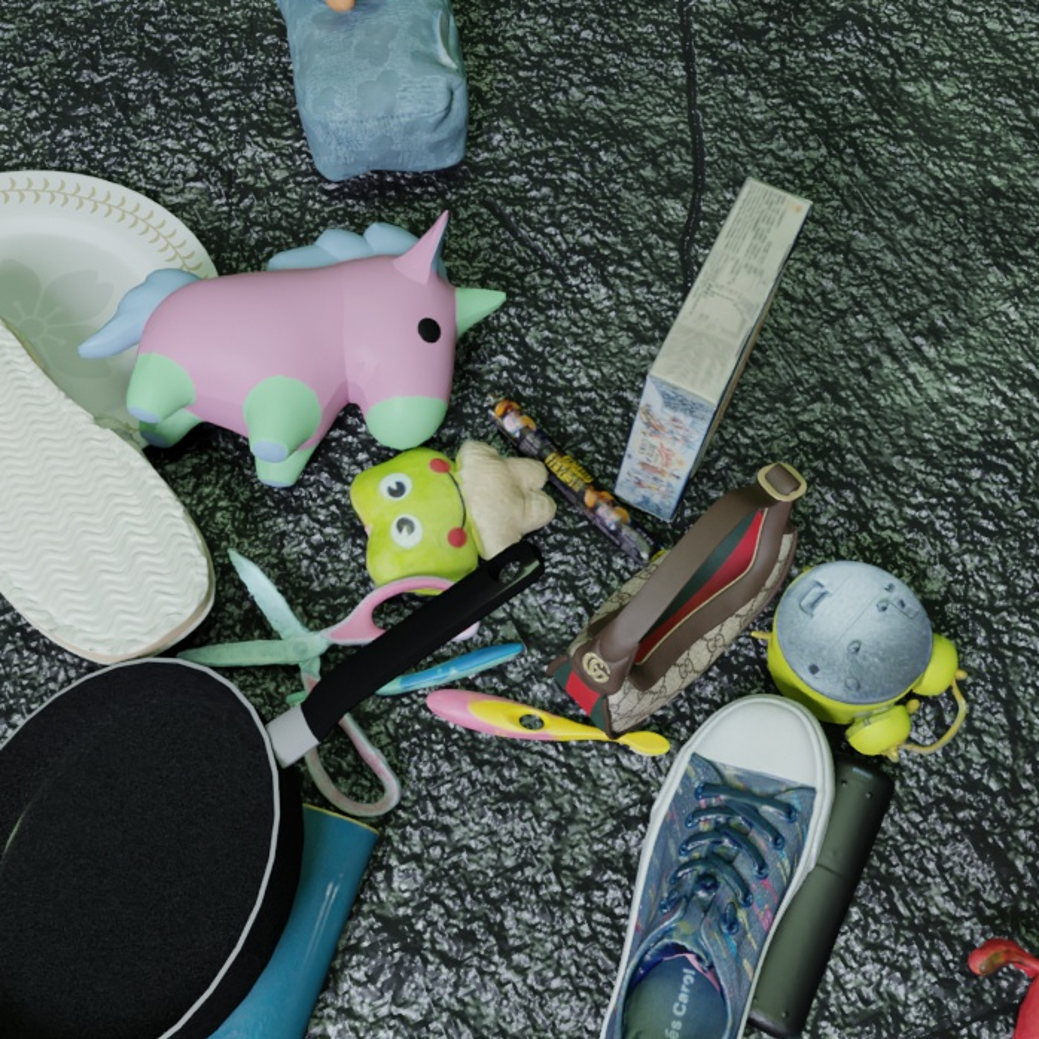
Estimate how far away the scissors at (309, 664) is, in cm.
74.5
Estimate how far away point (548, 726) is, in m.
0.74
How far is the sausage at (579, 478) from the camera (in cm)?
81.0
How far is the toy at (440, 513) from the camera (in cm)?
78.9
